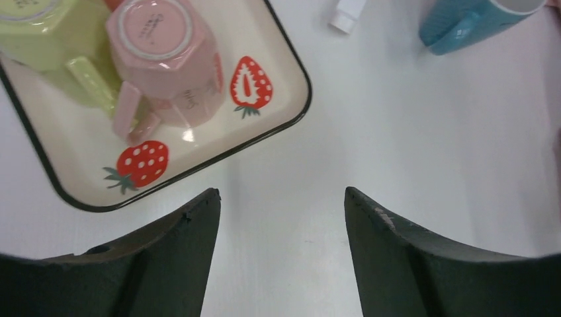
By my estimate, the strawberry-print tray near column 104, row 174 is 271 millimeters from the camera.
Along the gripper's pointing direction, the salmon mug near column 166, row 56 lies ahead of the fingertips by 92 millimeters.
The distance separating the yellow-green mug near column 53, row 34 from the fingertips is 180 millimeters.
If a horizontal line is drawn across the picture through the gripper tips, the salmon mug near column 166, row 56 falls above it.
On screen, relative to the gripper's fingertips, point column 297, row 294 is lower.
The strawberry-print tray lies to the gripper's left.
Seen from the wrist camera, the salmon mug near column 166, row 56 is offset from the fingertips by 76 millimeters left.
